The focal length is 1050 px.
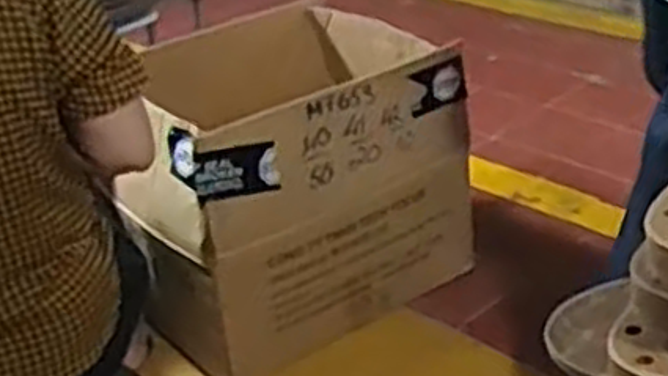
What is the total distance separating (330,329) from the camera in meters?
1.689

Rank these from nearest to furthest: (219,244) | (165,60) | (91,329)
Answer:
(91,329)
(219,244)
(165,60)

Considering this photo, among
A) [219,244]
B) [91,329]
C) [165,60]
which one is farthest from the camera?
[165,60]

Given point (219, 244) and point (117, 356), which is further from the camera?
point (219, 244)

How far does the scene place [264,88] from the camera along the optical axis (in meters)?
1.859

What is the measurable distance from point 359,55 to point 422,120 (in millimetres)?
227

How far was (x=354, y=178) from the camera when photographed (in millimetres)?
1616

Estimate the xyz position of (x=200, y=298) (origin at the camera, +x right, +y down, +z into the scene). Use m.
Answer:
(-0.192, 0.159, 1.532)

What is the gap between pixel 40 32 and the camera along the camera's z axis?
1.052 m

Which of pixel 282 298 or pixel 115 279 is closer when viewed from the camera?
pixel 115 279

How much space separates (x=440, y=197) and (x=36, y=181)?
0.779 m

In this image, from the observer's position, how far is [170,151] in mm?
1519

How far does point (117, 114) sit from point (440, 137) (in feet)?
2.197

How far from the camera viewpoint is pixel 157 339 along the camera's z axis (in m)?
1.670

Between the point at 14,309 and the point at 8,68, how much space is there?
241mm

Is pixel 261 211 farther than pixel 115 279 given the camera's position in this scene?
Yes

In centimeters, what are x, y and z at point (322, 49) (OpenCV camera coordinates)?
(-1.9, -25.0, 191.7)

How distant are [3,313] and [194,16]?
184.2 centimetres

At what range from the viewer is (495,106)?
8.079 feet

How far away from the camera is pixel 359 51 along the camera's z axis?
183.1 cm

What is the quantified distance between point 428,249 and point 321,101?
35.2 cm

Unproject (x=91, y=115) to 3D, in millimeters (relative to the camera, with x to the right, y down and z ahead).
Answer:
(-257, -77, 1140)

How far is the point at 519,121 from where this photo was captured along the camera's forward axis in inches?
96.43
